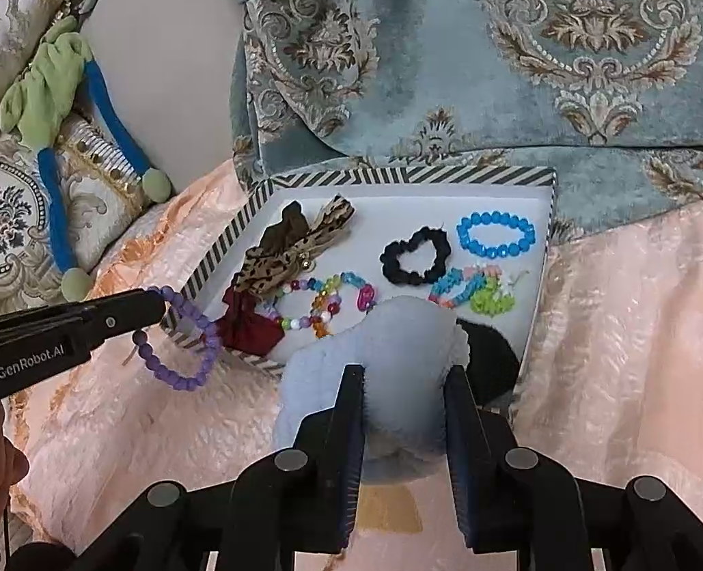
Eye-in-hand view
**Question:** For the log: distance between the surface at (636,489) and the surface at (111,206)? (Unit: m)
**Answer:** 0.903 m

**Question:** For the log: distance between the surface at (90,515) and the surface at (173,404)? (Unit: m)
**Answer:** 0.144 m

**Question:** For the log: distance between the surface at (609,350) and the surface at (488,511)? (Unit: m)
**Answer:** 0.219 m

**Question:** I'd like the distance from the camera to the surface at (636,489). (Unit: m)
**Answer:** 0.056 m

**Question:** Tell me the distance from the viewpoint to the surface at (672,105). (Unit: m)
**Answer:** 0.269 m

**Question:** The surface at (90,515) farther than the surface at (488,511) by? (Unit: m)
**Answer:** 0.226 m

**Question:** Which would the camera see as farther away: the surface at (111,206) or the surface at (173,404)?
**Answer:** The surface at (111,206)

